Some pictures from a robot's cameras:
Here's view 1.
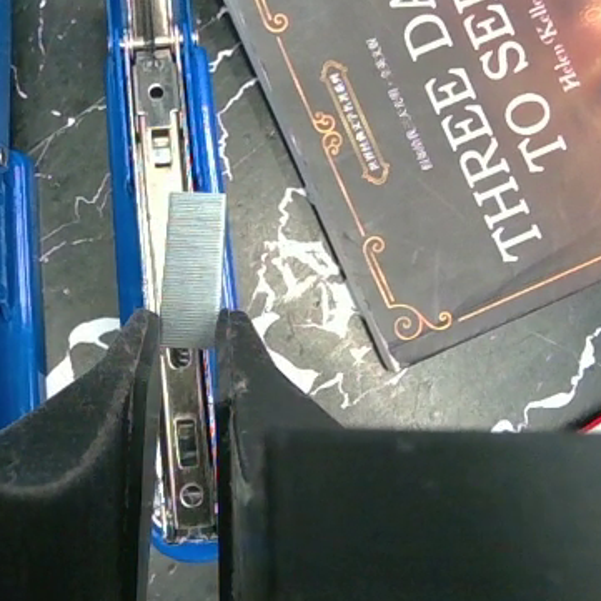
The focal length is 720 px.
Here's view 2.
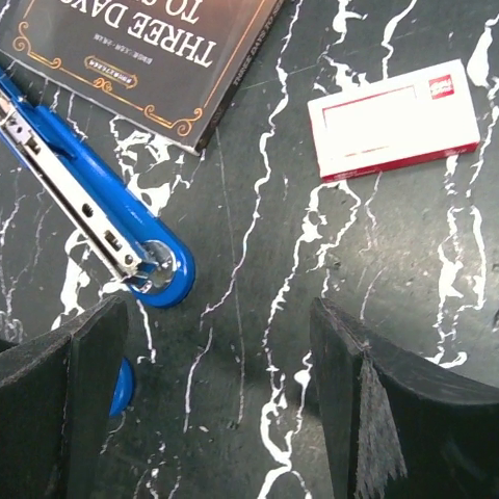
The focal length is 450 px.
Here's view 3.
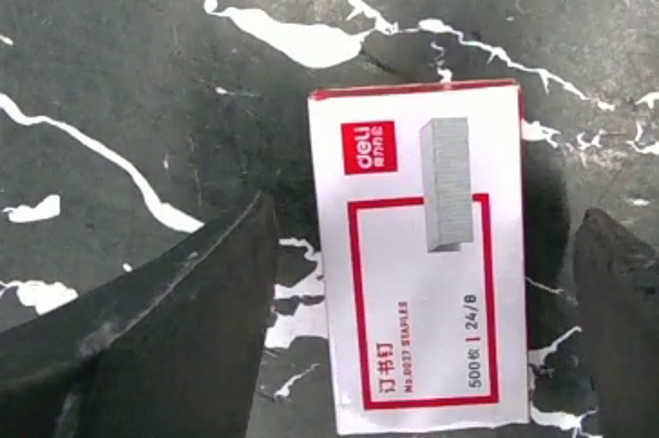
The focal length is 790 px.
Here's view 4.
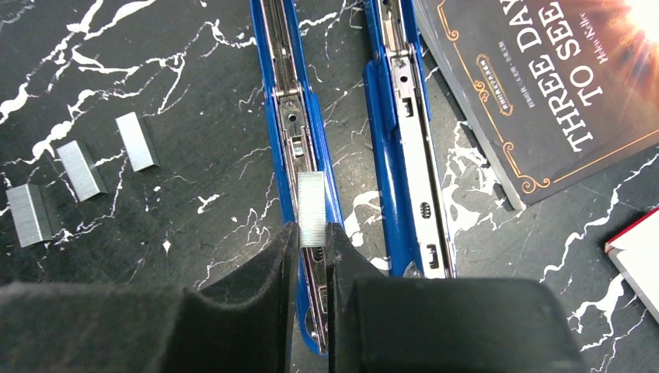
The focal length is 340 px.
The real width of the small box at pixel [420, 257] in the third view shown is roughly 3.9 cm.
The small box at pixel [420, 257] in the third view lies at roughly 15.1 cm from the camera.
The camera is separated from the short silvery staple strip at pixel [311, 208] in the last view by 15.3 cm.
